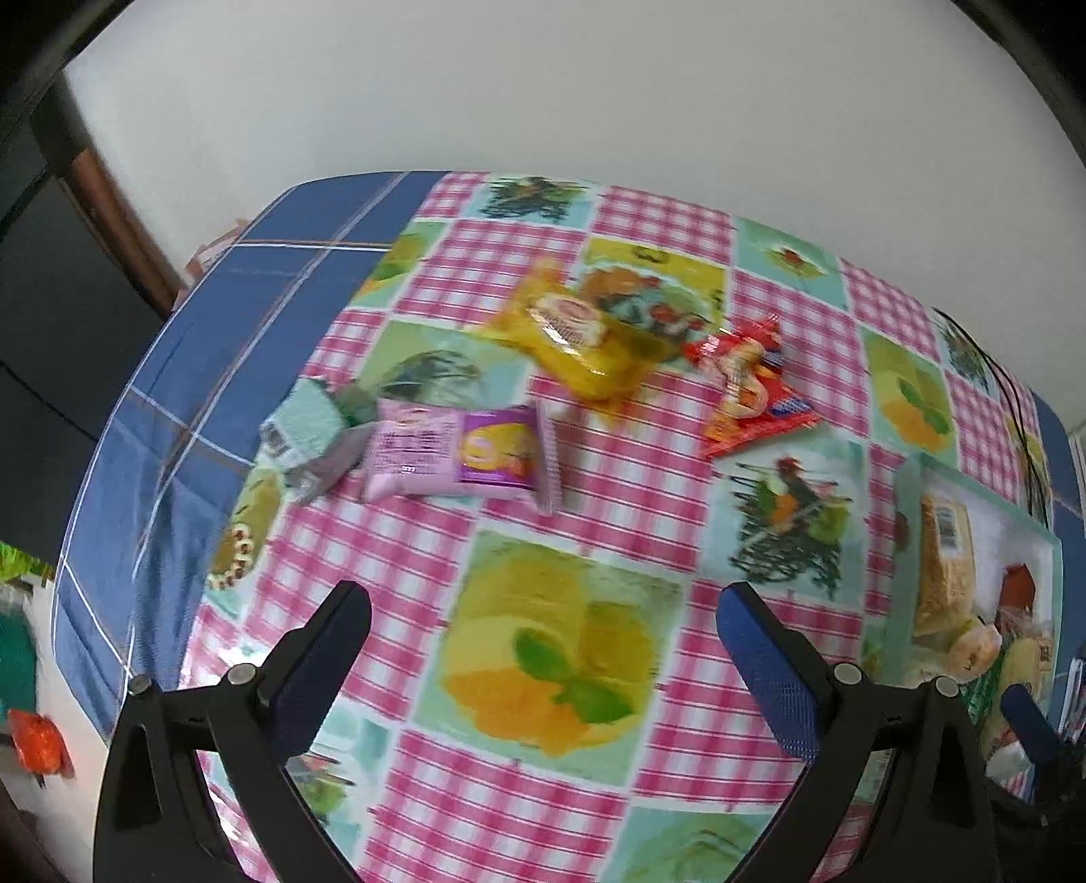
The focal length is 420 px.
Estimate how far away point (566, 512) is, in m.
0.229
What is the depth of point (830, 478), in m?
0.229
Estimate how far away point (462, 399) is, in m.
0.260
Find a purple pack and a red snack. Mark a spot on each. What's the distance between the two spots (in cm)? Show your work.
Purple pack: at (424, 449), depth ≈ 20.7 cm
Red snack: at (759, 406), depth ≈ 20.1 cm
Offset in the image plane ≈ 17.8 cm
Depth offset = 20.7 - 20.1 = 0.6 cm
Distance = √(offset in the image plane² + depth offset²) = √(17.8² + 0.6²) = 17.8 cm
